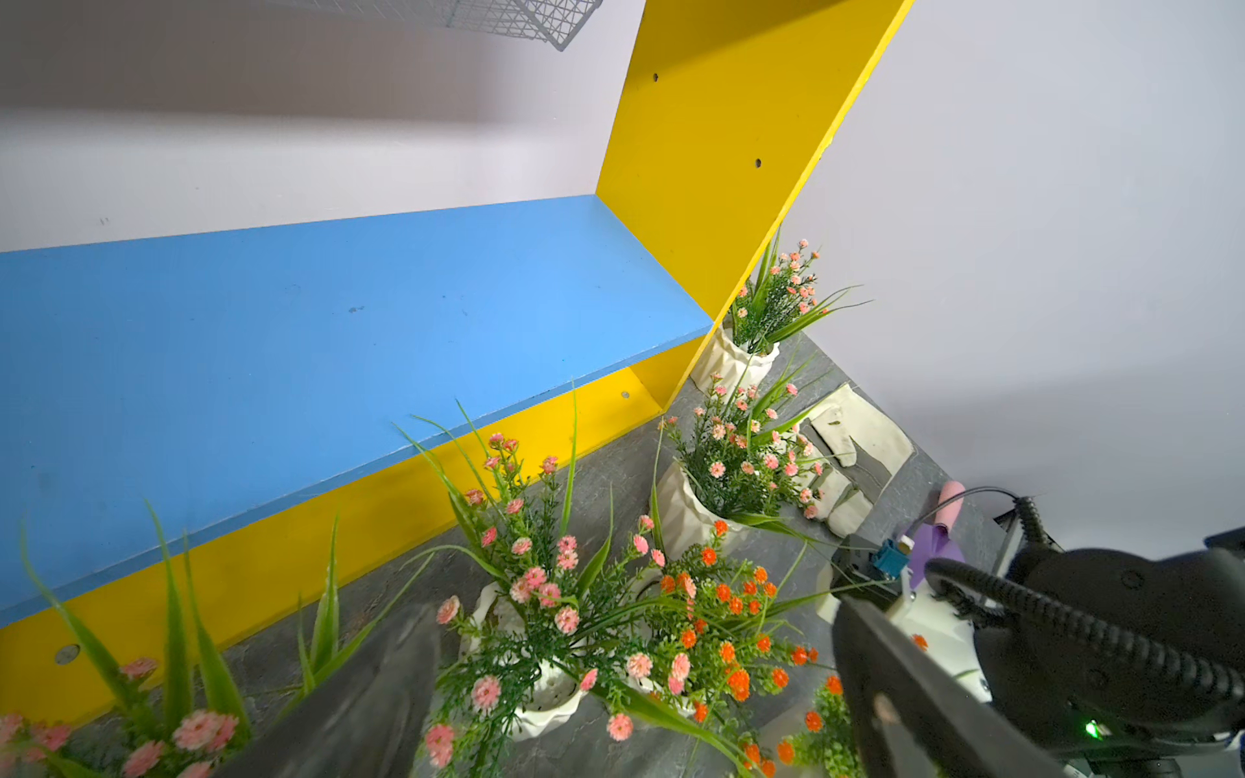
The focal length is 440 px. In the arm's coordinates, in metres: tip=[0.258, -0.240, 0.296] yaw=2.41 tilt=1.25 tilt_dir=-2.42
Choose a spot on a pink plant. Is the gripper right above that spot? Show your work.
Pink plant: at (486, 692)
Spot straight below the gripper: (526, 731)
Gap right in the image: about -0.021 m
Gap up in the image: about 0.010 m
Image right, in the arm's axes = (cos(yaw), sin(yaw)) = (cos(2.41), sin(2.41)) = (-0.744, 0.668)
Image up, in the arm's axes = (-sin(yaw), cos(yaw)) = (-0.668, -0.744)
Move = gap right * image right + gap up * image up = -0.021 * (-0.744, 0.668) + 0.010 * (-0.668, -0.744) = (0.009, -0.021) m
Goal = tip + move = (0.258, -0.240) + (0.009, -0.021) = (0.267, -0.261) m
Length of the move = sqrt(0.009^2 + (-0.021)^2) = 0.023 m
Lined up (within 0.02 m)? 0.023 >= 0.02, so no
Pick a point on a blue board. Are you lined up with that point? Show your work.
Blue board: at (218, 365)
Spot straight below the gripper: (526, 731)
Gap right in the image: about -0.193 m
Gap up in the image: about 0.145 m
Image right, in the arm's axes = (cos(yaw), sin(yaw)) = (cos(2.41), sin(2.41)) = (-0.744, 0.668)
Image up, in the arm's axes = (-sin(yaw), cos(yaw)) = (-0.668, -0.744)
Move = gap right * image right + gap up * image up = -0.193 * (-0.744, 0.668) + 0.145 * (-0.668, -0.744) = (0.047, -0.237) m
Goal = tip + move = (0.258, -0.240) + (0.047, -0.237) = (0.305, -0.477) m
Length of the move = sqrt(0.047^2 + (-0.237)^2) = 0.242 m
Lined up (within 0.02 m)? 0.242 >= 0.02, so no
